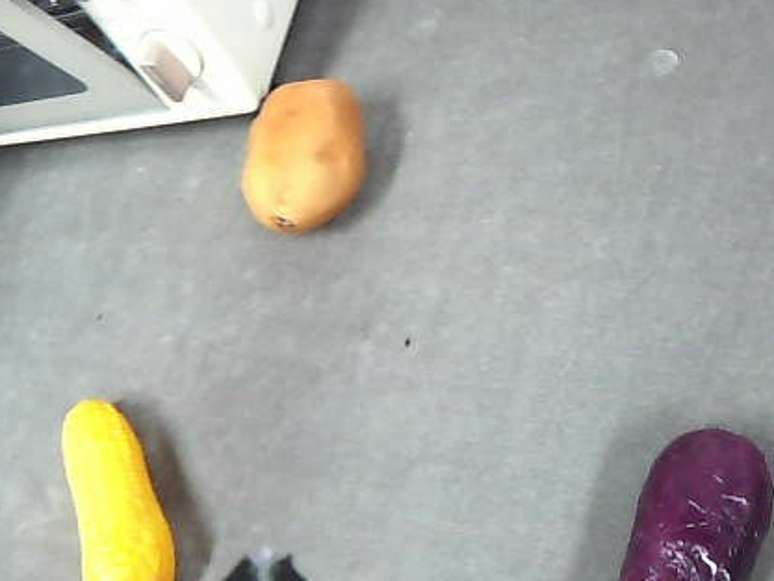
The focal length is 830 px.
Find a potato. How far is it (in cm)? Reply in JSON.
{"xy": [303, 153], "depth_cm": 43.0}
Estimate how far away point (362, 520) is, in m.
0.392
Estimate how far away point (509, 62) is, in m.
0.455
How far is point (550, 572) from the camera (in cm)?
34.3
